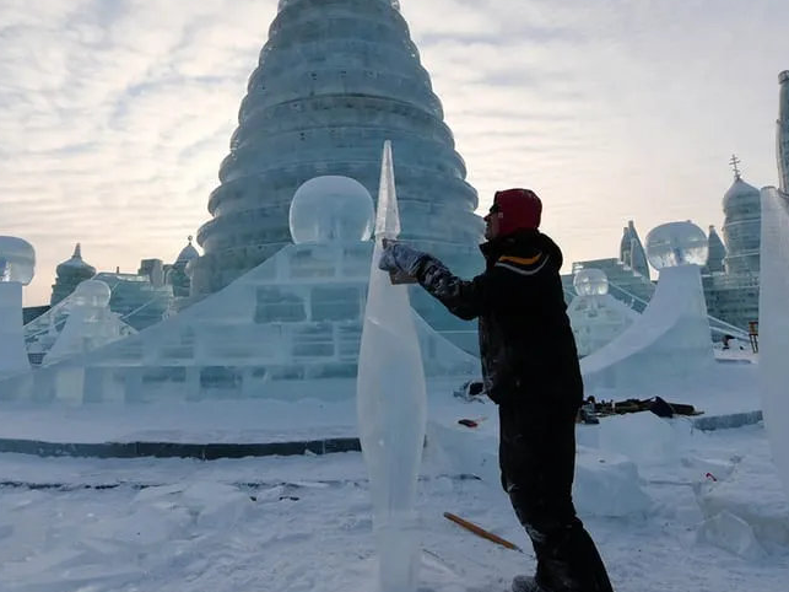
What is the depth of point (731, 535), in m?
2.783
